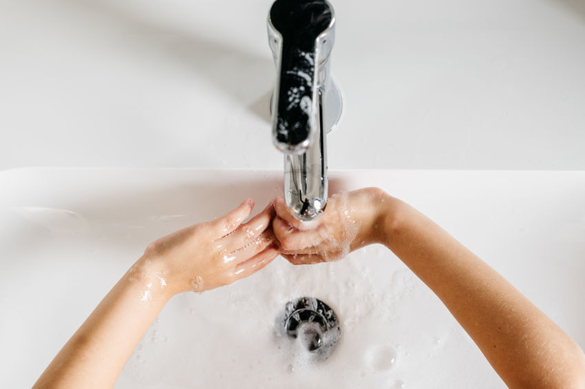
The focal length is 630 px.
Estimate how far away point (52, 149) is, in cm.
55.2
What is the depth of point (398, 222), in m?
0.542
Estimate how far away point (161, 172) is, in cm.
54.9
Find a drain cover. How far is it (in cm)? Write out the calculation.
Position in the image: (311, 326)
Opposite edges: (287, 303), (334, 349)
Size in pixels = sqrt((334 - 287)^2 + (349 - 303)^2) = 66 px
True size ≈ 6.3 cm
Depth = focal length * true size / size in pixels = 630 * 6.3 / 66 = 60.1 cm
